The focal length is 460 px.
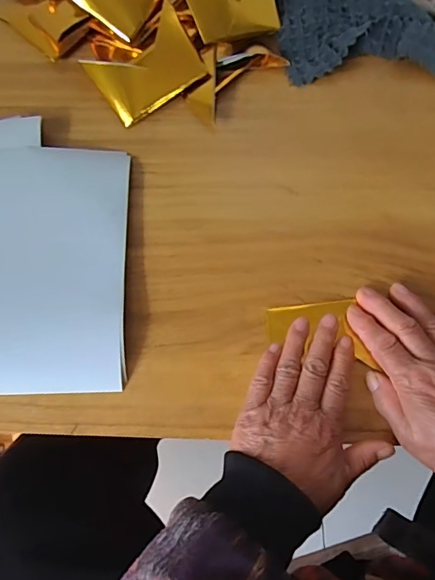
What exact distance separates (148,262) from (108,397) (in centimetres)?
11.7

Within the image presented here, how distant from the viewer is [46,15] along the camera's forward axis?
46.5cm

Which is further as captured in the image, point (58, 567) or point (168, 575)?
point (58, 567)

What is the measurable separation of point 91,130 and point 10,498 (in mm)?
360

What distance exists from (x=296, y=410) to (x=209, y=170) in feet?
0.752

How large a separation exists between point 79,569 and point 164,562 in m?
0.270

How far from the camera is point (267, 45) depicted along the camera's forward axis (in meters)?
0.460

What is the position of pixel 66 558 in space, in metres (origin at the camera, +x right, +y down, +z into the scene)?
(-0.153, 0.273, 0.471)

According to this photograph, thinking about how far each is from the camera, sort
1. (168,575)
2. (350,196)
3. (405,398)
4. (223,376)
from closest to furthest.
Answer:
1. (168,575)
2. (405,398)
3. (223,376)
4. (350,196)

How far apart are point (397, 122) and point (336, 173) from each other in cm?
7.7

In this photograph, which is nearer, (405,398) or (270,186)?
(405,398)

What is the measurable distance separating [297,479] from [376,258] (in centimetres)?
19.4

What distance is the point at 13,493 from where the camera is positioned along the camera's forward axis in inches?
17.91

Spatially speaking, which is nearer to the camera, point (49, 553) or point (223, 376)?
point (223, 376)

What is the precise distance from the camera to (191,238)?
0.409 meters

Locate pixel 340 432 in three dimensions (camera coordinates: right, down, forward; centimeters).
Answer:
(9.0, 10.5, 33.4)

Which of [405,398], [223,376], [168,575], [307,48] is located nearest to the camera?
[168,575]

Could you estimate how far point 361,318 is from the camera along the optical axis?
0.362m

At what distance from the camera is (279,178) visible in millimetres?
422

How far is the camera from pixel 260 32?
463 mm

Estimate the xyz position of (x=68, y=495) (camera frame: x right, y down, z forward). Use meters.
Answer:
(-0.159, 0.220, 0.498)

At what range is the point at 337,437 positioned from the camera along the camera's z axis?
1.080 ft

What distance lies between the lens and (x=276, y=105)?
1.461 feet
